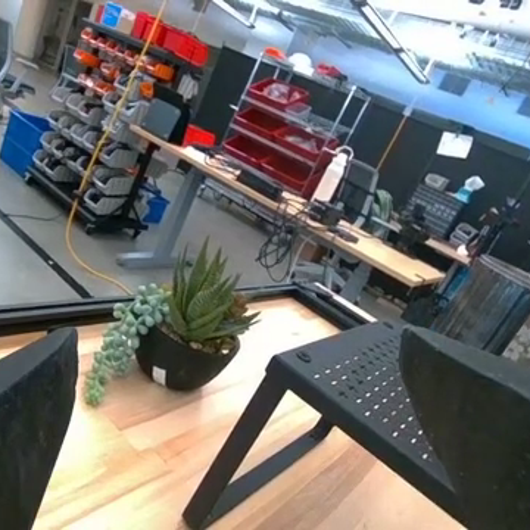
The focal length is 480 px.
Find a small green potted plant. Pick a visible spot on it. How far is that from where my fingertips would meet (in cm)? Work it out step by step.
Where the fingertips would meet: at (247, 352), depth ≈ 11.0 cm
Small green potted plant: at (177, 329), depth ≈ 41.5 cm
Forward = object depth − fingertip depth = 41.5 − 11.0 = 30.5 cm
Right of the fingertips ≈ -3.2 cm
Down from the fingertips ≈ 3.3 cm
Total distance = √(forward² + right² + down²) = √(30.5² + (-3.2)² + 3.3²) = 30.8 cm
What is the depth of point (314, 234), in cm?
226.8
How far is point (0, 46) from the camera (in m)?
4.410
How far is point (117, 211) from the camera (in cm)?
341.7
